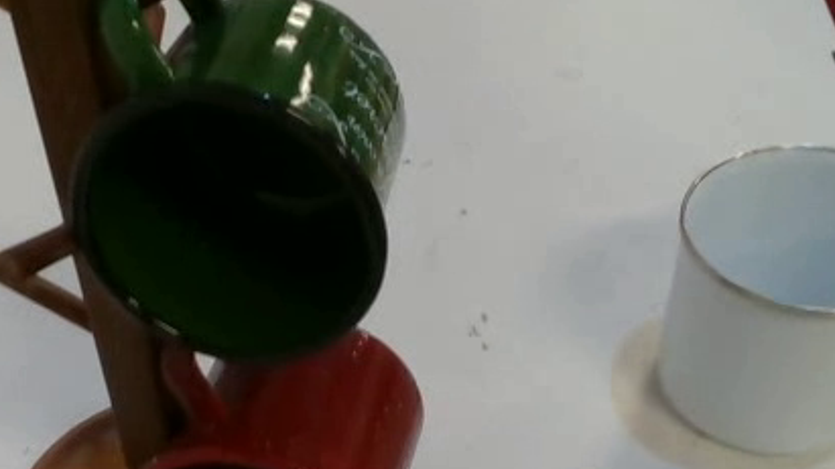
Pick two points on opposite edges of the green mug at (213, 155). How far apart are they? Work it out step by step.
Real size ≈ 8.3 cm
Edges: (91, 138), (391, 180)
Size in the image = √((391 - 91)² + (180 - 138)²) = 303 px
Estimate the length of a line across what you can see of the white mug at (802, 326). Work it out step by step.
Real size ≈ 13.6 cm
Edges: (783, 454), (829, 149)
Size in the image = √((829 - 783)² + (454 - 149)²) = 308 px
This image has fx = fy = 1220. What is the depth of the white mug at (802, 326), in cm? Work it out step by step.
Distance from the camera = focal length × real size / size in the image = 1220 × 13.6 / 308 = 53.9 cm
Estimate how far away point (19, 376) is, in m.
0.623
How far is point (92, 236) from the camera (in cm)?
35.2
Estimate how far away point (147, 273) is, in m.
0.370
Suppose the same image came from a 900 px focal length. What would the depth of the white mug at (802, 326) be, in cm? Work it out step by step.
Distance from the camera = focal length × real size / size in the image = 900 × 13.6 / 308 = 39.7 cm
